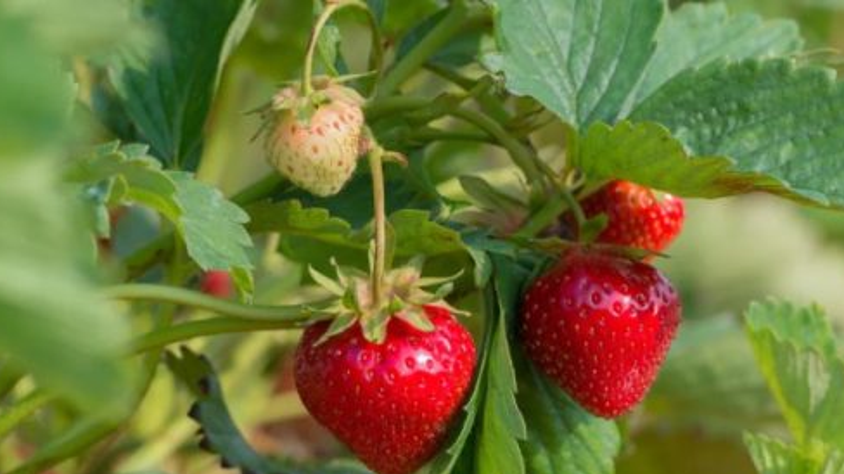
The 3D distance between the unripe green strawberry near (315, 137) and the small red strawberry near (388, 374) comes to 46 mm.
A straight line from the strawberry calyx near (381, 303) to the serrated leaf near (794, 139) would be 82 mm long.
The span of the small red strawberry near (388, 374) from edge to edge is 32 mm.
The small red strawberry near (388, 374) lies at roughly 457 mm from the camera.
